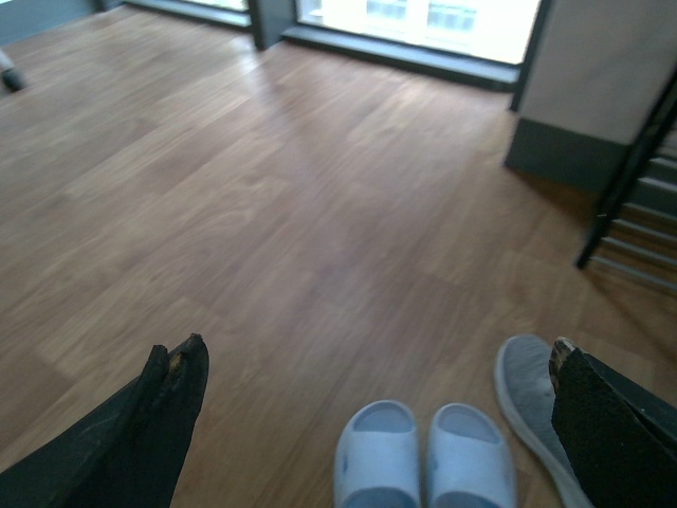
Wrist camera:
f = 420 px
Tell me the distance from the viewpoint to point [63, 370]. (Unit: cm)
about 59.4 centimetres
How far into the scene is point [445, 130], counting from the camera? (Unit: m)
about 0.995 metres
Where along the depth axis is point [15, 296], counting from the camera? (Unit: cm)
about 70.4 centimetres
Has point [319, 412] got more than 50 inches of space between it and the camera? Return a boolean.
false
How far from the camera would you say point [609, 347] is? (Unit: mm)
about 588 millimetres
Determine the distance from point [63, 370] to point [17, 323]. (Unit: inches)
about 5.8 inches
